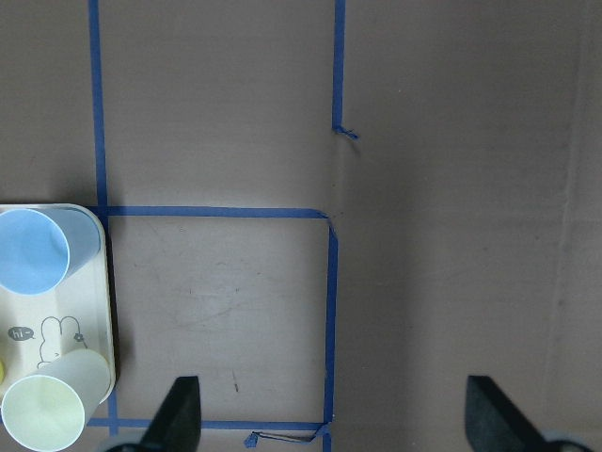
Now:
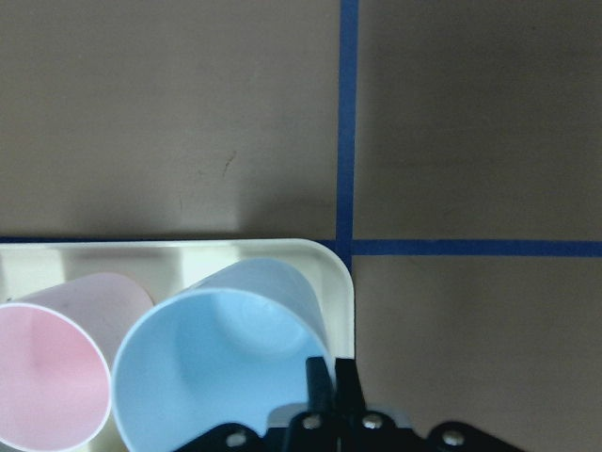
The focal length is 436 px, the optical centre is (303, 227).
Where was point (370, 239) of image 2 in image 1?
[117, 205]
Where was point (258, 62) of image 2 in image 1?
[46, 102]
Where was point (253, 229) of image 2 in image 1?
[48, 198]
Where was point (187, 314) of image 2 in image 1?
out of view
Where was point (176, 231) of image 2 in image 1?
[3, 199]
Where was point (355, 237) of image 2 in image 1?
[108, 205]
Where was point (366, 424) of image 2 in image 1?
on the gripper
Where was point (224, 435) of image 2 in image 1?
on the gripper
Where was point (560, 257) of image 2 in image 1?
[227, 217]
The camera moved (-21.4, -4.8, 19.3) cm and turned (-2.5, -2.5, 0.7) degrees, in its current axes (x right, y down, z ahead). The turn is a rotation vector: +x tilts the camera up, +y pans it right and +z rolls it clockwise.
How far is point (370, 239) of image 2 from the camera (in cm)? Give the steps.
Match in image 1: (117, 205)
Lens distortion: small
Without the rotation = (117, 205) rotated by (2.5, 2.5, -0.7) degrees = (138, 189)
Disparity in x = 138 − 370 = -232 px
Pixels from centre = 138 − 303 = -165 px
Depth = (focal length × move right − pixels from centre × move ahead) / disparity = (436 × (-21.4) − (-165) × 19.3) / (-232) = (-9330.4 − (-3184.5)) / (-232) = -6145.9 / (-232) = 26.5 cm
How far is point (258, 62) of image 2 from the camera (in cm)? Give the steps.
Match in image 1: (46, 102)
Lens distortion: small
Without the rotation = (46, 102) rotated by (2.5, 2.5, -0.7) degrees = (66, 88)
Disparity in x = 66 − 258 = -192 px
Pixels from centre = 66 − 303 = -237 px
Depth = (focal length × move right − pixels from centre × move ahead) / disparity = (436 × (-21.4) − (-237) × 19.3) / (-192) = (-9330.4 − (-4574.1)) / (-192) = -4756.3 / (-192) = 24.8 cm
